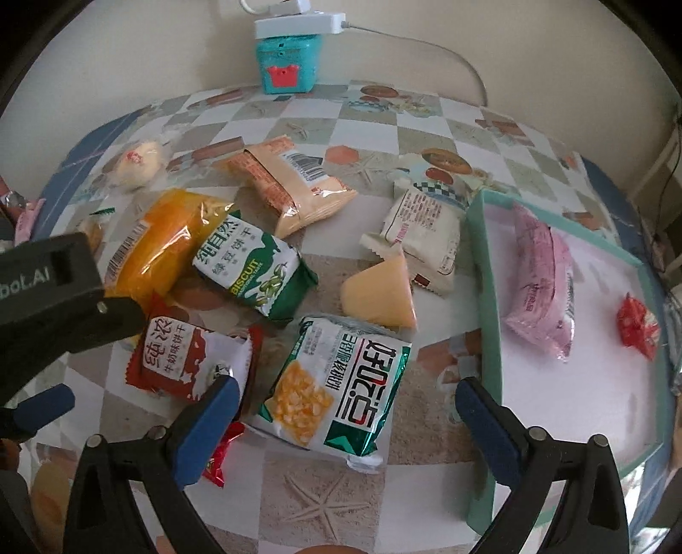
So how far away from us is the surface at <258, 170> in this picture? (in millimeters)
159 millimeters.

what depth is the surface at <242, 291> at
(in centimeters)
13.1 centimeters.

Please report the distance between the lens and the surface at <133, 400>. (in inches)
4.8 inches.

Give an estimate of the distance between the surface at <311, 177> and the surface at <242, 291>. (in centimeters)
8.5 centimeters.

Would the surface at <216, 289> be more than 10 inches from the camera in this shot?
No.

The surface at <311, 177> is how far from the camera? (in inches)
6.1 inches.

